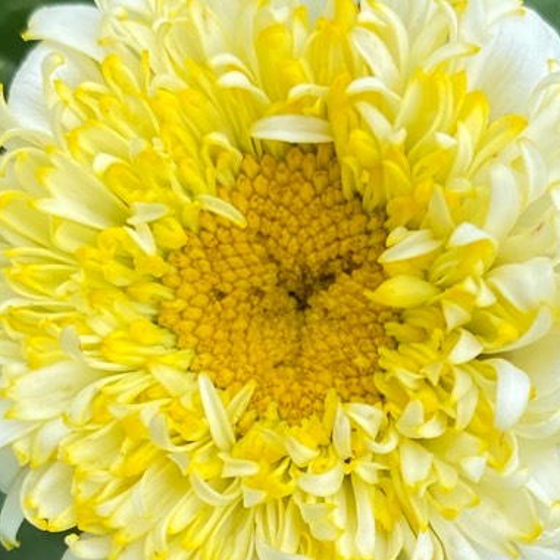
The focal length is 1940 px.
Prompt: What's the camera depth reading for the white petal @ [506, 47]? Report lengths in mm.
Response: From where the picture was taken, the white petal @ [506, 47] is about 170 millimetres away.

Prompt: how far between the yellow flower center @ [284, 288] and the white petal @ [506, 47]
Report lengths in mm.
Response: distance from the yellow flower center @ [284, 288] to the white petal @ [506, 47] is roughly 34 millimetres

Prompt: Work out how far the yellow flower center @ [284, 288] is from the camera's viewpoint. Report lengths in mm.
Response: The yellow flower center @ [284, 288] sits 188 millimetres from the camera.

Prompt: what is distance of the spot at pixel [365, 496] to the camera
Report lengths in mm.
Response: The depth at the spot at pixel [365, 496] is 173 millimetres.

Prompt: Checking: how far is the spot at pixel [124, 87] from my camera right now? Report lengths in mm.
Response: The spot at pixel [124, 87] appears at a camera distance of 175 millimetres.

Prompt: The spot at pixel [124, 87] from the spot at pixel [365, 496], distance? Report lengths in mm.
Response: Measured in 3D, the distance from the spot at pixel [124, 87] to the spot at pixel [365, 496] is 43 millimetres.

